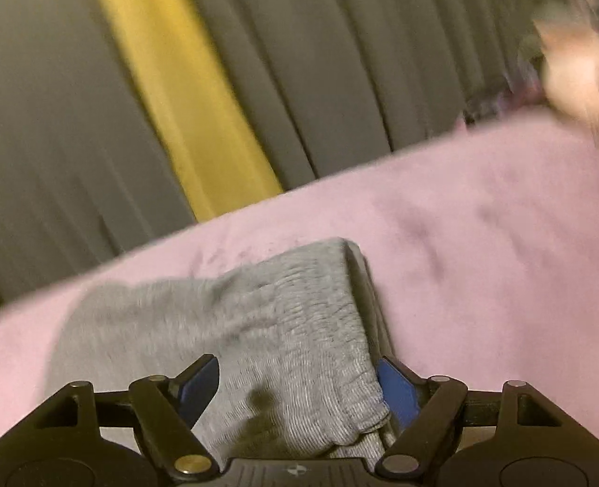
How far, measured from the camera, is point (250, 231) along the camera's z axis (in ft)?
1.614

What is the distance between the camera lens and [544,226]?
11.75 inches

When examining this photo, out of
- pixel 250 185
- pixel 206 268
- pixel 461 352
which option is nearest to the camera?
pixel 461 352

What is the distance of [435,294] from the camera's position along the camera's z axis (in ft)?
0.948

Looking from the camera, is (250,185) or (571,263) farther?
(250,185)

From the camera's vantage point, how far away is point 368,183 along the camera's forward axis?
0.481 m

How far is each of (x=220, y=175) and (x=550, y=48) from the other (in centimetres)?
100.0

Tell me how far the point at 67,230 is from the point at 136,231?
12.42 inches

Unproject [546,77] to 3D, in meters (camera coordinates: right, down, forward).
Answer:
(0.433, -0.310, 0.462)

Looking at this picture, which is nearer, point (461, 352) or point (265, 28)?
point (461, 352)

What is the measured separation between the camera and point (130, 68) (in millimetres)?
933

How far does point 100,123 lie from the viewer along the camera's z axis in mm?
1014

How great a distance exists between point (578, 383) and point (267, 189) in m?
1.070

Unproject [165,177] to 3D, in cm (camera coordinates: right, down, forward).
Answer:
(-45.7, -23.5, 114.0)

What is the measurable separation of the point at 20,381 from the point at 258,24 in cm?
108.2

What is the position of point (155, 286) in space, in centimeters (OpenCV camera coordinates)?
(-14.7, 4.2, 33.6)

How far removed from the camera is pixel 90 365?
0.282m

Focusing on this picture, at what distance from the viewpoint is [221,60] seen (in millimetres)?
966

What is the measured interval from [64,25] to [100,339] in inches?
44.89

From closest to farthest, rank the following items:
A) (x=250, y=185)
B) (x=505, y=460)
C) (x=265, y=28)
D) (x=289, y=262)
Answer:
(x=505, y=460) → (x=289, y=262) → (x=265, y=28) → (x=250, y=185)

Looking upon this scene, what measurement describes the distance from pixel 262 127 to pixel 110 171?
558 mm

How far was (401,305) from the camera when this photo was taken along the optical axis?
29.5cm
